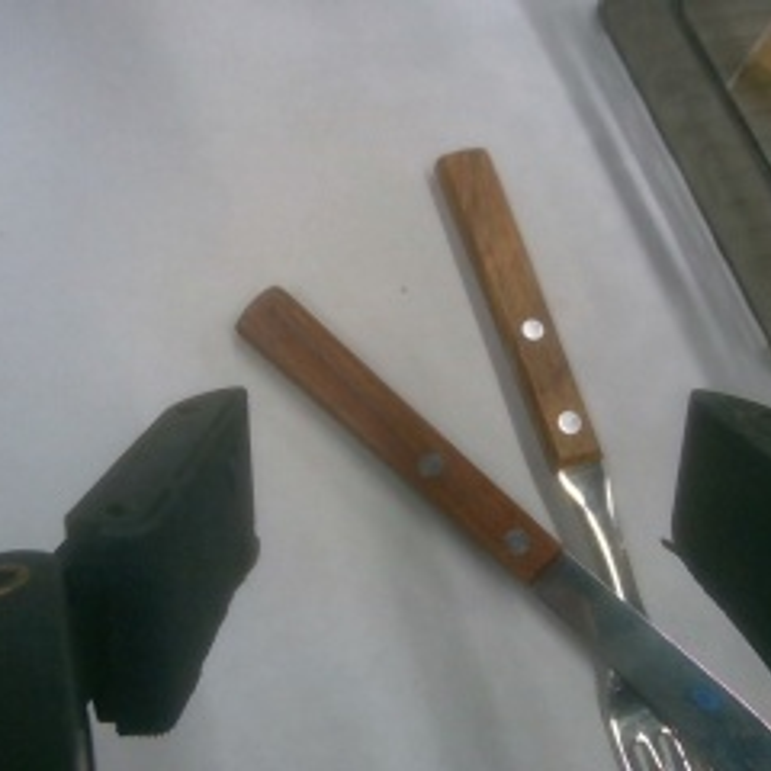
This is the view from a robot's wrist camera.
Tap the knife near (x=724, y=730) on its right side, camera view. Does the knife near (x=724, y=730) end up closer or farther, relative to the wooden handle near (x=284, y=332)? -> closer
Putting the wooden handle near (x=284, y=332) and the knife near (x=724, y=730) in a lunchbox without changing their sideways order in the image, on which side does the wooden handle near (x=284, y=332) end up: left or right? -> left
